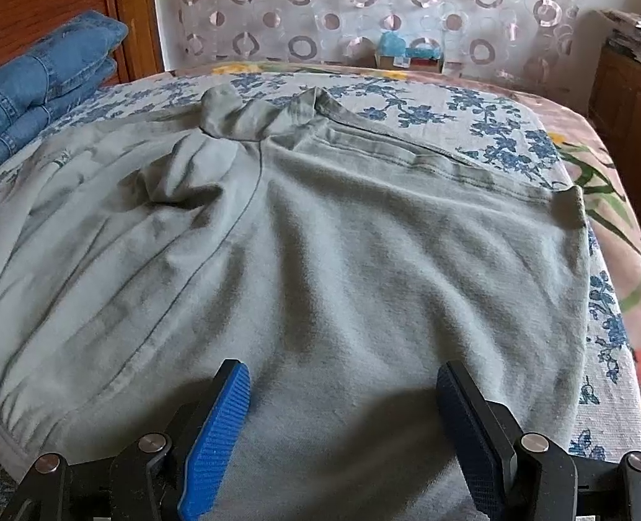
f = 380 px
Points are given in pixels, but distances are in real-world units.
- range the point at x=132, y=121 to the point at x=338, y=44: 184.6 centimeters
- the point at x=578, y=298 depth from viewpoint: 15.9 centimeters
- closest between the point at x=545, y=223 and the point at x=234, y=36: the point at x=545, y=223
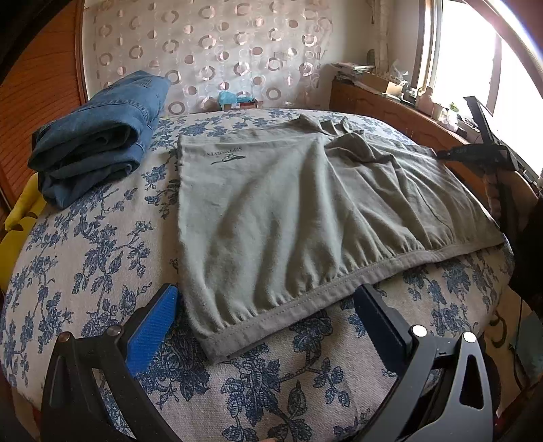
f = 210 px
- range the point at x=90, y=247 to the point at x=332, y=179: 22.7 centimeters
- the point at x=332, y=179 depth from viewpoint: 18.8 centimeters
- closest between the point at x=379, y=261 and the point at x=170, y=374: the point at x=170, y=374
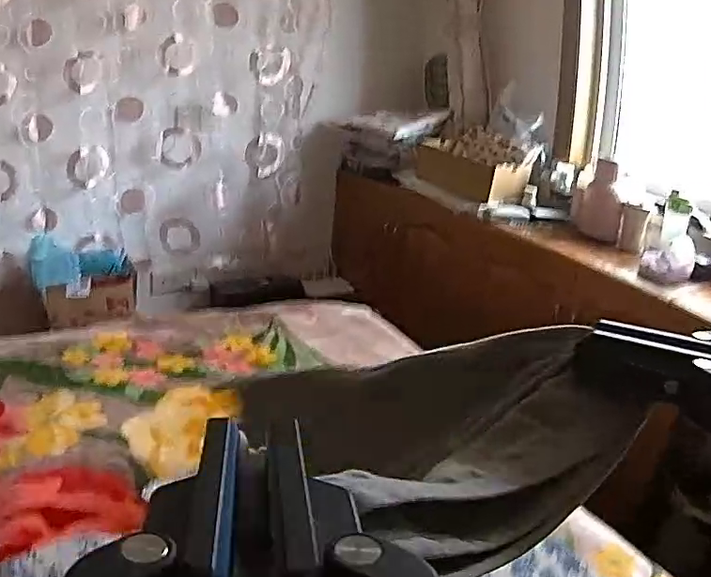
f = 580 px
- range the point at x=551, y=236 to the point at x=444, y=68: 92.5 centimeters
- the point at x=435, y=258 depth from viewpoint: 189.4 centimeters
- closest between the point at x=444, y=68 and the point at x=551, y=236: the point at x=551, y=236
